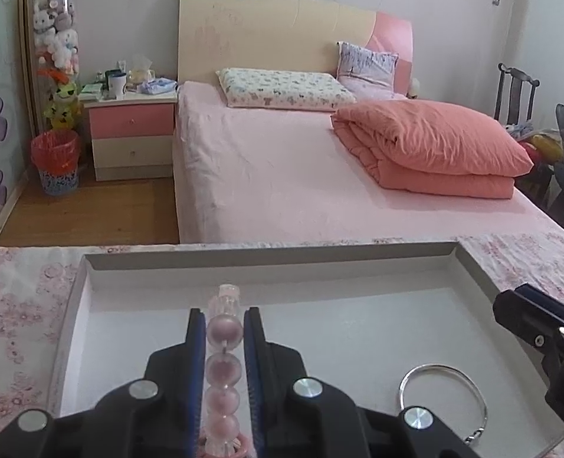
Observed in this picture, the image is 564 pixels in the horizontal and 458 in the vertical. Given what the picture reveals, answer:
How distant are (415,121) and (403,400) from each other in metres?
1.10

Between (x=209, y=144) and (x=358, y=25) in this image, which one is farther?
(x=358, y=25)

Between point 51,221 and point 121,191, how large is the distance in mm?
398

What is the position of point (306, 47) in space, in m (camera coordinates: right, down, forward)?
(0.174, -1.055, 1.934)

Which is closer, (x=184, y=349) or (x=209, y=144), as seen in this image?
(x=184, y=349)

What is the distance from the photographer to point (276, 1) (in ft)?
5.74

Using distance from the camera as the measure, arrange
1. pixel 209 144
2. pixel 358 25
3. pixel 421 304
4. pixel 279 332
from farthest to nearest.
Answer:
1. pixel 358 25
2. pixel 209 144
3. pixel 421 304
4. pixel 279 332

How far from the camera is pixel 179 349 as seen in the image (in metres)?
0.09

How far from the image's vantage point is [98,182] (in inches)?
68.67

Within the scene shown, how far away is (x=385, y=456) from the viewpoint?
6.7 centimetres

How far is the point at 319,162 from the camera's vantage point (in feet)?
4.09

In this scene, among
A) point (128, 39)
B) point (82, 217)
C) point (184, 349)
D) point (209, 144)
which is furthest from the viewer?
point (128, 39)

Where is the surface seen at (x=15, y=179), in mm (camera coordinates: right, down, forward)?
(-1359, -265, 1492)

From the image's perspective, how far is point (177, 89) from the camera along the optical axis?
178.3 centimetres

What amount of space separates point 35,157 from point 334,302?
176.6 centimetres

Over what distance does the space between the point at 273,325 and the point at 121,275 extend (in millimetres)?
114

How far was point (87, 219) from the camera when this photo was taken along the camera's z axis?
1480 millimetres

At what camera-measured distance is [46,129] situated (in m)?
1.63

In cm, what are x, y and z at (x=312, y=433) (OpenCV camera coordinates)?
(0.8, 4.3, 6.9)

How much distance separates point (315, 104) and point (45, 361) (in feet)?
5.51

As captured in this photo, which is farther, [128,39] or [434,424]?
[128,39]

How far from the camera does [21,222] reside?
137.2 cm

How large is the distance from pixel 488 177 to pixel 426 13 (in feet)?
5.22
